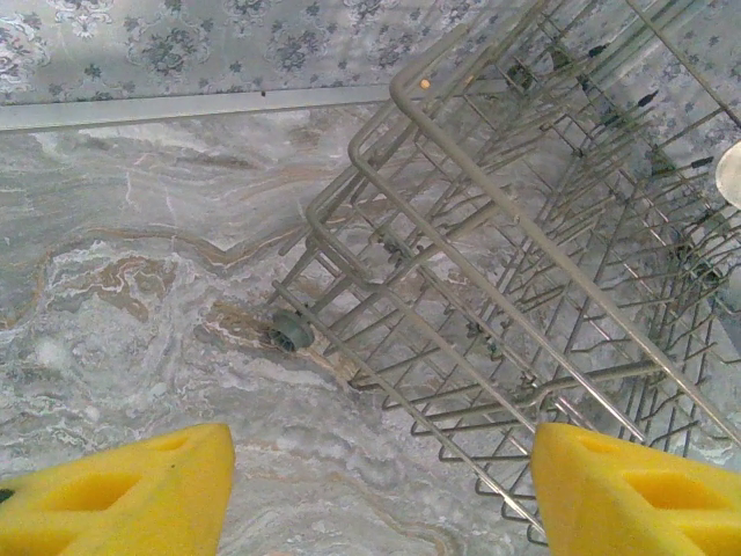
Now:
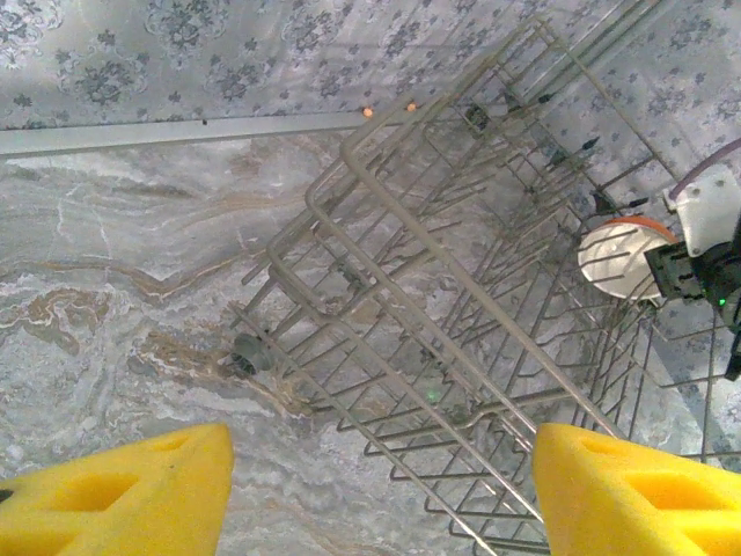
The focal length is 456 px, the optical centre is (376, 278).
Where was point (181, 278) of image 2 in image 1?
[243, 249]
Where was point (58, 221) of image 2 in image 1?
[126, 190]
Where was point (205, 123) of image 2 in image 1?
[264, 94]
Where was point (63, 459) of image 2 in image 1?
[135, 422]
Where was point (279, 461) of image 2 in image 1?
[342, 435]
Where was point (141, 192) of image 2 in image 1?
[204, 163]
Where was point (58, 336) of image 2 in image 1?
[129, 303]
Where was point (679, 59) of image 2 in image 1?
out of view
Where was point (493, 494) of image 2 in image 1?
hidden
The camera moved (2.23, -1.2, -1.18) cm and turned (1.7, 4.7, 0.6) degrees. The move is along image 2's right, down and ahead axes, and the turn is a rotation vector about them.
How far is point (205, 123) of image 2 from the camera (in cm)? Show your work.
Match in image 1: (264, 94)
Lens distortion: small
With the camera's turn undone = (264, 94) rotated by (-1.7, -4.7, -0.6) degrees = (223, 107)
Shift in x = 223 - 205 = 18 px
Pixels from centre = 223 - 376 = -153 px
Depth = (focal length * move right - pixels from centre * move ahead) / shift = (456 * 2.23 - (-153) * (-1.18)) / 18 = (1016.88 - 180.54) / 18 = 836.34 / 18 = 46.5 cm
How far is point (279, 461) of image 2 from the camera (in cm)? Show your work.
Match in image 1: (342, 435)
Lens distortion: small
With the camera's turn undone = (342, 435) rotated by (-1.7, -4.7, -0.6) degrees = (305, 452)
Shift in x = 305 - 279 = 26 px
Pixels from centre = 305 - 376 = -71 px
Depth = (focal length * move right - pixels from centre * move ahead) / shift = (456 * 2.23 - (-71) * (-1.18)) / 26 = (1016.88 - 83.78) / 26 = 933.1 / 26 = 35.9 cm
